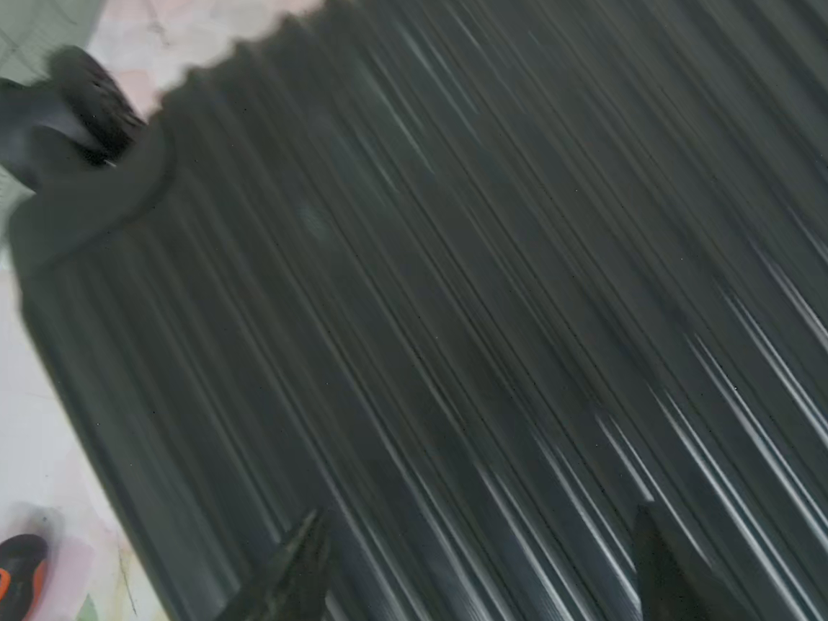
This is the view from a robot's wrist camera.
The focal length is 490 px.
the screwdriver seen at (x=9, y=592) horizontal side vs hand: Left
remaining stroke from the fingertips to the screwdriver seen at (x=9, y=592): 118 mm
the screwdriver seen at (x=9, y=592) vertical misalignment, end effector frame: 220 mm down
